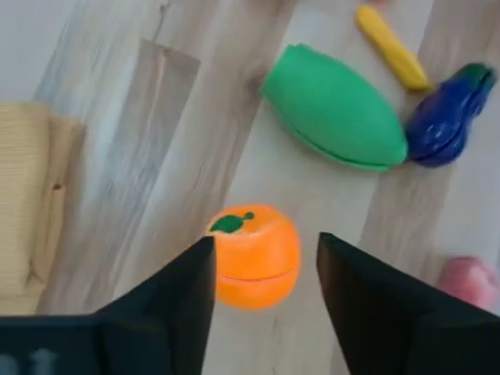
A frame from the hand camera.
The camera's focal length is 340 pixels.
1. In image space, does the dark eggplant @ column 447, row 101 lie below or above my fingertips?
The dark eggplant @ column 447, row 101 appears above the fingertips in the photo.
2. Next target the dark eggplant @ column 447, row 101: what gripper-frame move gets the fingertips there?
Approximately 114 mm to the right, 38 mm up and 104 mm forward.
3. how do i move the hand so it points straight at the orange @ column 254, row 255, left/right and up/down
It needs 0 mm to the left and 28 mm down.
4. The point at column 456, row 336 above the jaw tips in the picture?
No.
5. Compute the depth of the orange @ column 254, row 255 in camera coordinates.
The camera is 160 mm from the orange @ column 254, row 255.
